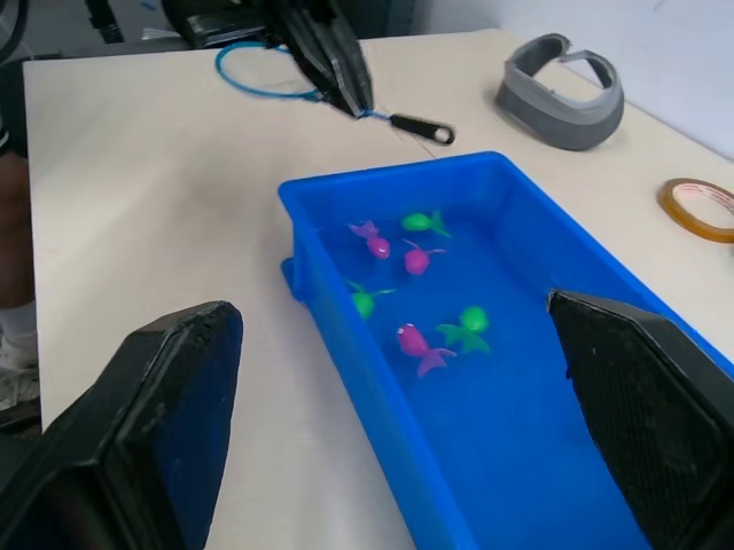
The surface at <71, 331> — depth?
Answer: 29.6 centimetres
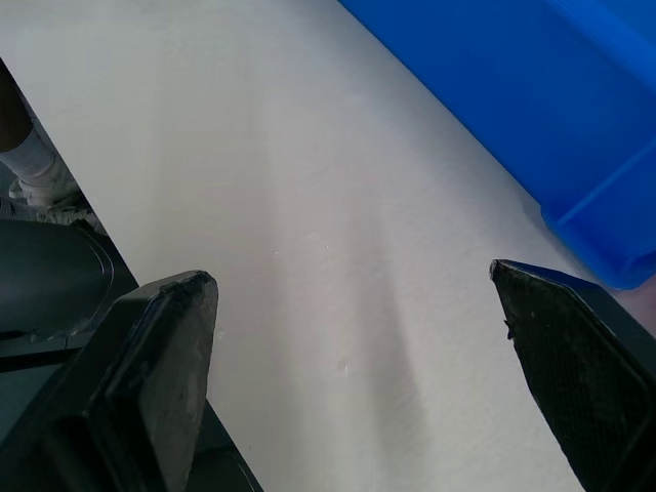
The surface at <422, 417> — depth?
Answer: 16.5 centimetres
